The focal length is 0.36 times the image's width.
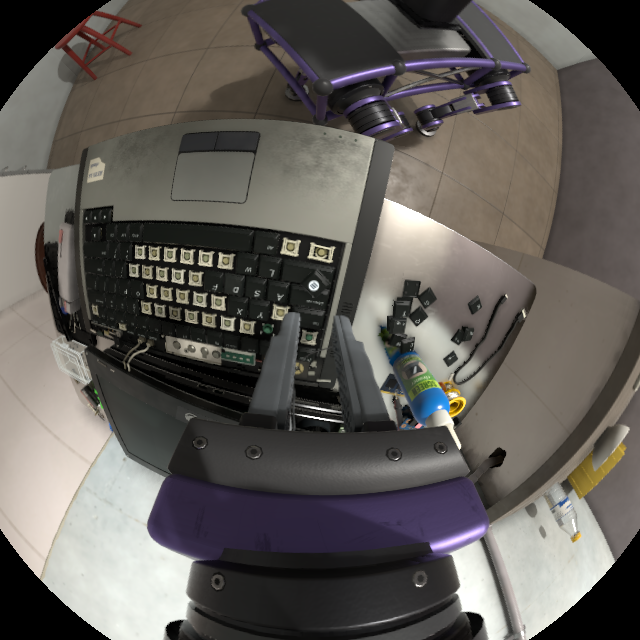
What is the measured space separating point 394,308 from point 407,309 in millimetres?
14

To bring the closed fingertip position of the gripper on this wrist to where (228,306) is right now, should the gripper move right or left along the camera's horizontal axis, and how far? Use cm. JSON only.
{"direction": "left", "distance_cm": 7.6}

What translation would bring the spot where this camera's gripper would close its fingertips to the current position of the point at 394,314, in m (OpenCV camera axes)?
(0.078, -0.009, 0.055)

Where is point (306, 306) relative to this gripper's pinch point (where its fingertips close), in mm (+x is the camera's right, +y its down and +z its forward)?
(-8, -14, 22)

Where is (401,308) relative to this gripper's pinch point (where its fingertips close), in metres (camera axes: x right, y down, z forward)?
(0.084, -0.015, 0.052)

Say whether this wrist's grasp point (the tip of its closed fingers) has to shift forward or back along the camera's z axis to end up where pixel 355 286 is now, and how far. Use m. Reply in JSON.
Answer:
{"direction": "forward", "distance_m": 0.020}

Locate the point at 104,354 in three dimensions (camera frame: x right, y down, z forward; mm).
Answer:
(-247, 40, 180)

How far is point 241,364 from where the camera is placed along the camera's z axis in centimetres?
22.1

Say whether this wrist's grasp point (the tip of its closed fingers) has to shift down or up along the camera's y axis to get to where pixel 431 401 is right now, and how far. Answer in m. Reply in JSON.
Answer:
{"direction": "down", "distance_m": 0.068}

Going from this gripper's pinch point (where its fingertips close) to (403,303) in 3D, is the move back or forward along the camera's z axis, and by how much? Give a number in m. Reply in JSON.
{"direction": "forward", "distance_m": 0.051}

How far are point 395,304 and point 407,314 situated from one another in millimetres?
18

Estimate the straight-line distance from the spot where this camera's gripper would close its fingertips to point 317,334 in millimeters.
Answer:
42

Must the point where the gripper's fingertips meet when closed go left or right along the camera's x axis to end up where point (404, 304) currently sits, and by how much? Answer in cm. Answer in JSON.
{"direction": "right", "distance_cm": 8.7}

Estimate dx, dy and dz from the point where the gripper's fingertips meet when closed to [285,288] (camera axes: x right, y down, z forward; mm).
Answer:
(-25, -29, 15)

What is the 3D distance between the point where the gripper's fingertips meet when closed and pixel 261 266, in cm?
6.3

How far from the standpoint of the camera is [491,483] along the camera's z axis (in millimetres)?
388

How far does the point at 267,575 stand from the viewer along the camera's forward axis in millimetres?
18

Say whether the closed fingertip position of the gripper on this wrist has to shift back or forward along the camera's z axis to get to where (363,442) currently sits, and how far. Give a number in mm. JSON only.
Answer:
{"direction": "back", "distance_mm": 112}

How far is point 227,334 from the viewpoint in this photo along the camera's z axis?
20.1 cm

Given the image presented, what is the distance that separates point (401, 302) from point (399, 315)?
0.045 ft
